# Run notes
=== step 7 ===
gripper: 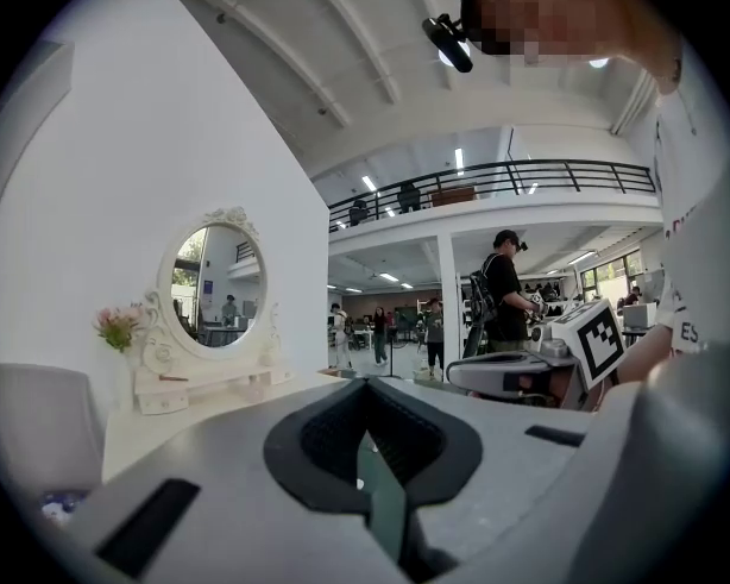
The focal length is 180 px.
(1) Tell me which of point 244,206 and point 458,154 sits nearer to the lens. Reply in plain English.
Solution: Point 244,206 is closer to the camera.
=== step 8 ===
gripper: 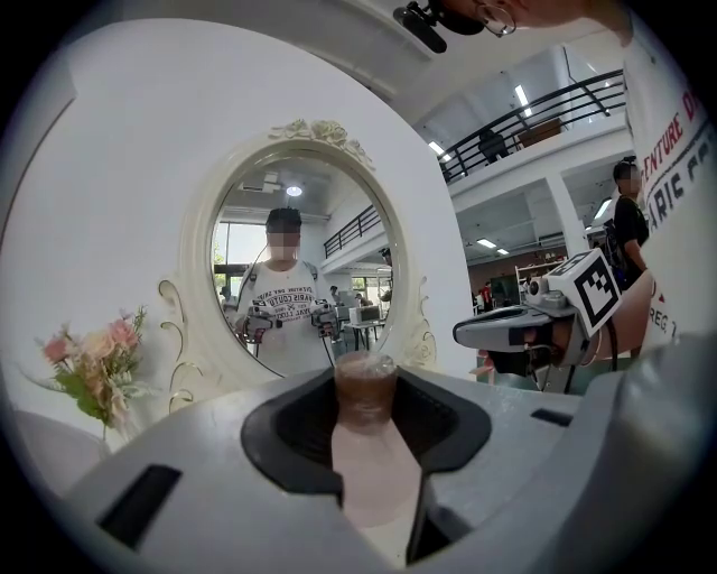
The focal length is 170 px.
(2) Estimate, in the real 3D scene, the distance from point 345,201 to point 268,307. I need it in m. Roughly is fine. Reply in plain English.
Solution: Close to 0.3 meters.
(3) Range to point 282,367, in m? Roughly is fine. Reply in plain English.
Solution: Point 282,367 sits about 0.3 meters away.
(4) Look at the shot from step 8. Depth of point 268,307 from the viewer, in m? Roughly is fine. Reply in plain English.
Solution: Around 0.3 meters.
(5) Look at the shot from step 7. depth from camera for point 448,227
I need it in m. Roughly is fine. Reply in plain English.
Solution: About 2.7 meters.
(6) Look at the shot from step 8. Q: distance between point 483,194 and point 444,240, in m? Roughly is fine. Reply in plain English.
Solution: Roughly 2.4 meters.
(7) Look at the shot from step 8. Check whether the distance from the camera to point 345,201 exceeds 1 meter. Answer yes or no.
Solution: No.
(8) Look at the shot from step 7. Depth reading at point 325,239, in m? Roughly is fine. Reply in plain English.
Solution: Roughly 1.5 meters.
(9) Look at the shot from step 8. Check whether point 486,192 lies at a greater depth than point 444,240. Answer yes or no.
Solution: Yes.
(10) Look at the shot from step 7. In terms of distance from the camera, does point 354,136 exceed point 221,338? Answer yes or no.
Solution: Yes.
